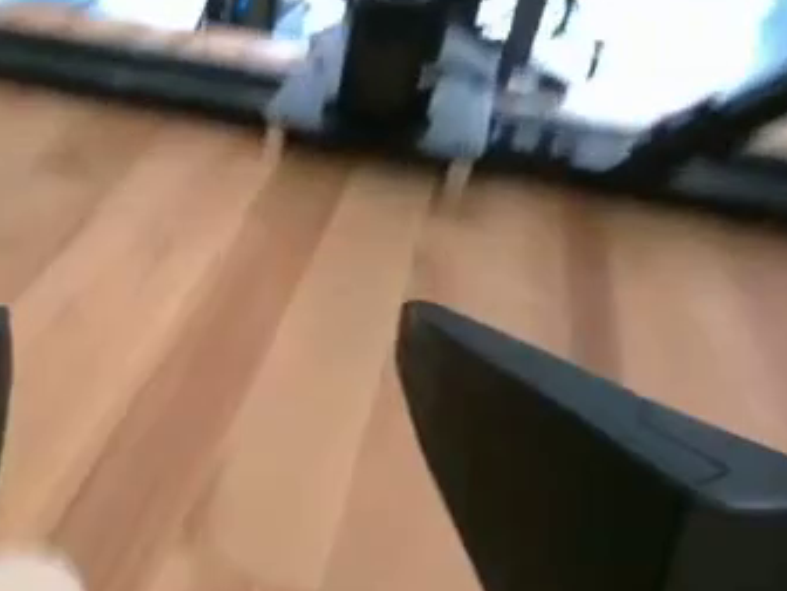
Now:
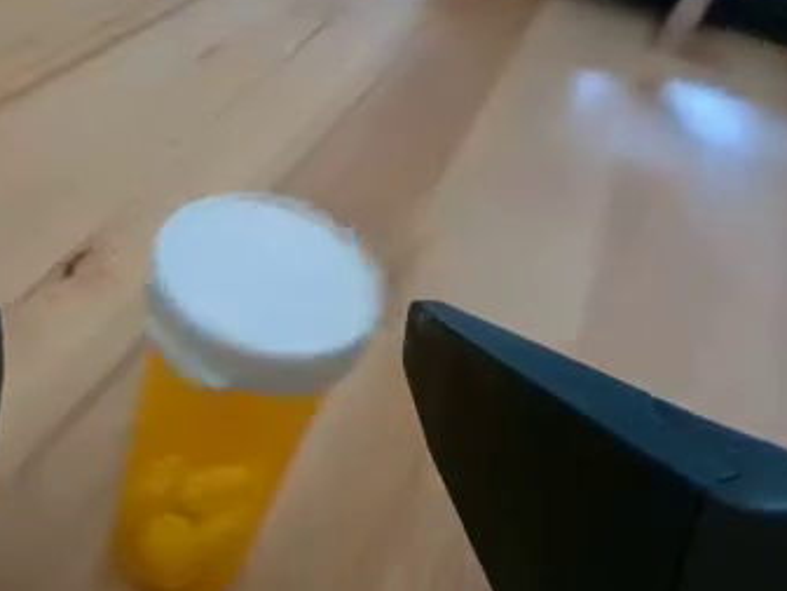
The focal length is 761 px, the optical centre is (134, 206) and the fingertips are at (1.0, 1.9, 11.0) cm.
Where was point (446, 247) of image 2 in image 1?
[242, 460]
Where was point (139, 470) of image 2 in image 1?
out of view
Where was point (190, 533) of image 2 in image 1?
out of view
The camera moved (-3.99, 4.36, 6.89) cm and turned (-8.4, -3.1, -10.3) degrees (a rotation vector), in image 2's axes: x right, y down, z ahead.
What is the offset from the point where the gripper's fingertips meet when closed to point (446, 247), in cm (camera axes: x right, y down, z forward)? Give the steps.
Match in image 1: (242, 460)
Lens distortion: small
Corrected for the turn = (242, 460) rotated by (8.4, 3.1, 10.3) degrees = (243, 361)
Disparity in x = 243 - 446 = -203 px
Pixels from centre = 243 - 134 = 109 px
Depth = (focal length · move right - pixels from centre · move ahead) / disparity = (761 · (-3.99) - 109 · 6.89) / (-203) = (-3036.39 - 751.01) / (-203) = -3787.4 / (-203) = 18.7 cm
Right of the camera = (x - centre x) · depth / focal length = (446 - 134) · 18.7 / 761 = 7.7 cm
Down from the camera = (y - centre y) · depth / focal length = (247 - 206) · 18.7 / 761 = 1.0 cm
Offset = (right, down, depth) - fingertips = (7.7, 1.0, 18.7) - (1.0, 1.9, 11.0) = (6.7, -0.9, 7.7) cm
Between the fingers? no
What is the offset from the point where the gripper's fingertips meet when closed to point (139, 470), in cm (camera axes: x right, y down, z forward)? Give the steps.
Match in image 1: out of view, so can't triangulate
Estimated depth ≈ 10.5 cm
Right of the camera = (x - centre x) · depth / focal length = (139 - 134) · 10.5 / 761 = 0.1 cm
Down from the camera = (y - centre y) · depth / focal length = (470 - 206) · 10.5 / 761 = 3.6 cm
Offset = (right, down, depth) - fingertips = (0.1, 3.6, 10.5) - (1.0, 1.9, 11.0) = (-0.9, 1.7, -0.5) cm
Between the fingers? maybe
